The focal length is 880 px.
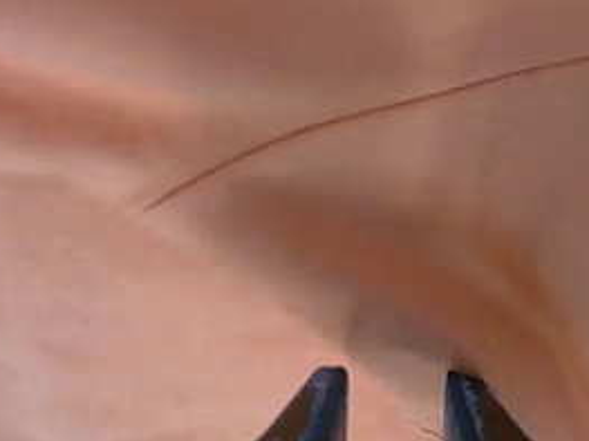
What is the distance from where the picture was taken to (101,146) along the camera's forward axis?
0.149 metres

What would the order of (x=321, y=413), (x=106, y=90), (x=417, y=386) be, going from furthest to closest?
(x=417, y=386) → (x=106, y=90) → (x=321, y=413)

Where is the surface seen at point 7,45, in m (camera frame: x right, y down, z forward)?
(-0.043, -0.026, 0.141)

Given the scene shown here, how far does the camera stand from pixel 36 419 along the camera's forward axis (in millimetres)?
194

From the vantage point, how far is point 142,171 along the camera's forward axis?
15.1cm

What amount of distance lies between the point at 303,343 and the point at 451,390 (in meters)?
0.031

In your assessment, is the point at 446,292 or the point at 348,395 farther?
the point at 348,395

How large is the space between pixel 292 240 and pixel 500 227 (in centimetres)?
3.6

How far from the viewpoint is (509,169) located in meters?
0.137

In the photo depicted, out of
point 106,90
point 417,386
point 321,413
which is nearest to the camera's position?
point 321,413

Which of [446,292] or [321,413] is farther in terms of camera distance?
[446,292]

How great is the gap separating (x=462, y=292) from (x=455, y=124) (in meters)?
0.034

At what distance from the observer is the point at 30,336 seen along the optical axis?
180 mm

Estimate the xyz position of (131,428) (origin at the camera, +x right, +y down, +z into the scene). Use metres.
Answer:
(-0.035, 0.045, 0.192)

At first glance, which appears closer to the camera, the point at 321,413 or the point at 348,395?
the point at 321,413

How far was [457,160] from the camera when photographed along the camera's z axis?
137 millimetres

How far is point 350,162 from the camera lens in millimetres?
142

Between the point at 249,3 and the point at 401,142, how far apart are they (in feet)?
0.102

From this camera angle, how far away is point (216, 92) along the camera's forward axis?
13.9 centimetres

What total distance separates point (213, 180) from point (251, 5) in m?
0.032

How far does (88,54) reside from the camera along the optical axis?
0.457 ft

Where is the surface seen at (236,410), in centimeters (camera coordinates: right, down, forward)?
(-1.2, 4.0, 18.4)
